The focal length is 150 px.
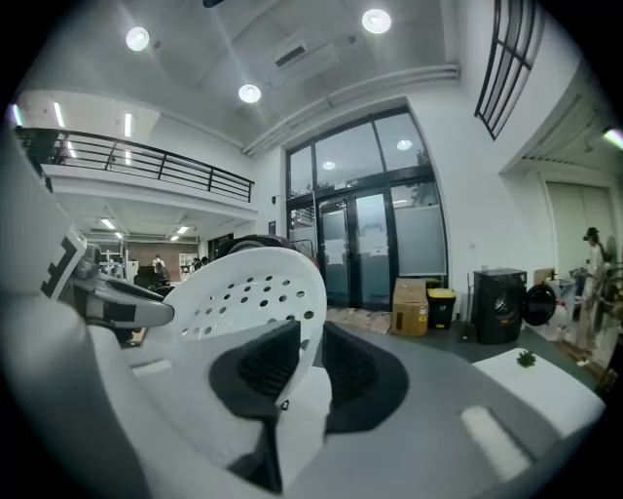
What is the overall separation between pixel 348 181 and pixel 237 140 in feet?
12.453

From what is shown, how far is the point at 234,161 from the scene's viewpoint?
3717mm

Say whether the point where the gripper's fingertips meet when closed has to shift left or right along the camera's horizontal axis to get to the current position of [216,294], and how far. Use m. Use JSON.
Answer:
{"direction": "left", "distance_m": 0.117}

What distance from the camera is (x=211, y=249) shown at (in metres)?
6.204

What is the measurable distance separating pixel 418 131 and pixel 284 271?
387.4 cm

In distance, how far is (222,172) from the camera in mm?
3349

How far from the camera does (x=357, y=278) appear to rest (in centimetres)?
292.3

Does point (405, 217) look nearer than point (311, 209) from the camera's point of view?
Yes

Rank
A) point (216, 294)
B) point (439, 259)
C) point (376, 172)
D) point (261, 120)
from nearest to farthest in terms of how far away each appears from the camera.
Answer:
point (216, 294), point (439, 259), point (376, 172), point (261, 120)

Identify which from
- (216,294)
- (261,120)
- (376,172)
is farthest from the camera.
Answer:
(261,120)

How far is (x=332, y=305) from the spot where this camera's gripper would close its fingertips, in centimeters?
331.0

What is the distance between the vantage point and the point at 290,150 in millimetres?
3910

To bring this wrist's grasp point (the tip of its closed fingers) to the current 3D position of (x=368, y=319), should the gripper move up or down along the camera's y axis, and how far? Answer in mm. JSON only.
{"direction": "down", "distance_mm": 1149}

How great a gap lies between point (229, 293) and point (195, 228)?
559.5cm

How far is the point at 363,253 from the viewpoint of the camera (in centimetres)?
286.0

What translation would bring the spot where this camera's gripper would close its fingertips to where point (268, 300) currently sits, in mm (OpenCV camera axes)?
(-43, 3, 47)

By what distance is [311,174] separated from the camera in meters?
3.530

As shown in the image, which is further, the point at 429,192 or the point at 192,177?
the point at 192,177

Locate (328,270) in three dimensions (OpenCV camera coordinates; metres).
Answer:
(0.335, 0.464, 3.262)

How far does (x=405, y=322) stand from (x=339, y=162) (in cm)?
341.1

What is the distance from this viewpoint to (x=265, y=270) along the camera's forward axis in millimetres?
177

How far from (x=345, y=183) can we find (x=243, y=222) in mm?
3267

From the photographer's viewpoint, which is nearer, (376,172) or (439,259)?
(439,259)

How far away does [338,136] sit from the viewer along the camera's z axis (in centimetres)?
313.5

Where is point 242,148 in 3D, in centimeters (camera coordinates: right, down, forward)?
(-229.4, -328.3, 394.5)

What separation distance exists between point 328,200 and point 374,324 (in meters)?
2.663

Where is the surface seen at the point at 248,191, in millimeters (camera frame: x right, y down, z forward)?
(-2004, -1802, 4153)
